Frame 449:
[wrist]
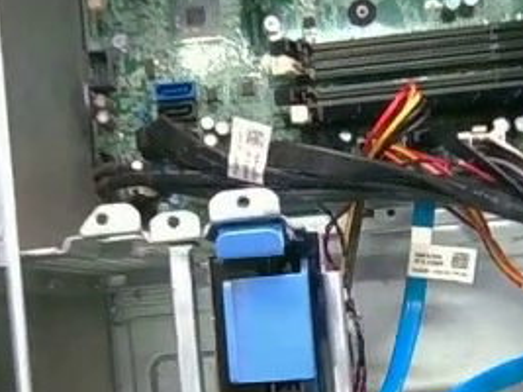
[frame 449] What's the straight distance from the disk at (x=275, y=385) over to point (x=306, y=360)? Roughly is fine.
0.01 metres

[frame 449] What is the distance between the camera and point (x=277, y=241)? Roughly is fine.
0.19 metres

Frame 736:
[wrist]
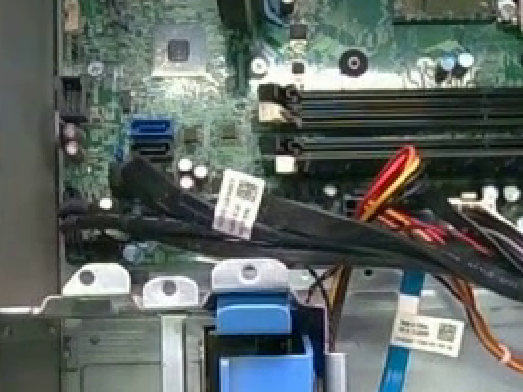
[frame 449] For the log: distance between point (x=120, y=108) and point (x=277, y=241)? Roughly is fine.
0.18 metres

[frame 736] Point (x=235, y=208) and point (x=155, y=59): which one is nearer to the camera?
Point (x=235, y=208)

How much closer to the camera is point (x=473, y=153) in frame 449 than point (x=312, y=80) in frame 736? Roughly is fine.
0.05 metres

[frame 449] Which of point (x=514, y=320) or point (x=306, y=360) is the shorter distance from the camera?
Point (x=306, y=360)

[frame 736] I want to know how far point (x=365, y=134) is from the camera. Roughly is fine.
0.31 metres

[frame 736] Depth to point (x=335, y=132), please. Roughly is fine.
0.31 metres

